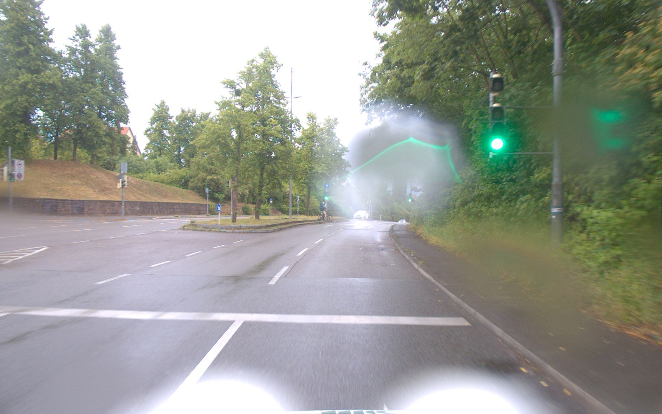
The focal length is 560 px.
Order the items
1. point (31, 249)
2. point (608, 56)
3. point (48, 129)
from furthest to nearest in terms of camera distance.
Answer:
point (48, 129) > point (31, 249) > point (608, 56)

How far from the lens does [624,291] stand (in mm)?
6911

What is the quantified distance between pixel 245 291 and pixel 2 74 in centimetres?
5008

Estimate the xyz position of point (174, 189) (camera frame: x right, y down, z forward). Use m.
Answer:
(-19.10, -1.53, 65.78)

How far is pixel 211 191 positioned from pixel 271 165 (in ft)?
115

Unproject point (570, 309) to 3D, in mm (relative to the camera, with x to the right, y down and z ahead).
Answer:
(3225, 1390, 7673)

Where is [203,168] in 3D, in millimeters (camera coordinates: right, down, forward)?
(-17328, -4383, 72640)

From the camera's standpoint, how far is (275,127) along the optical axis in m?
32.9

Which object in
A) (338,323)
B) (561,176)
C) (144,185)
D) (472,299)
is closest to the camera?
(338,323)

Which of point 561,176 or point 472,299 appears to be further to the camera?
point 561,176

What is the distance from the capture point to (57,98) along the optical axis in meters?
50.9

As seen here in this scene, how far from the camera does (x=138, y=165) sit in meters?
72.3

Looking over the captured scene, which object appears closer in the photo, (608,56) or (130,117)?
(608,56)

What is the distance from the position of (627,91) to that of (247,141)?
2765cm

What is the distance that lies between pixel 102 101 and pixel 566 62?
4990 centimetres

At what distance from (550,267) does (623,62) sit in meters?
3.19

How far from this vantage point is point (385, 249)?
65.4 ft

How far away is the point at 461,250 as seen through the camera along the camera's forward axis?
16.2 m

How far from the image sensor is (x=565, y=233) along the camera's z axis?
11.5 meters

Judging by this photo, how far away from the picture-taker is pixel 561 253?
9232mm

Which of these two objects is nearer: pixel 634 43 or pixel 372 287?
pixel 634 43

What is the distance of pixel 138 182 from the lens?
2380 inches

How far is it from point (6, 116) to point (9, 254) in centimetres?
3833
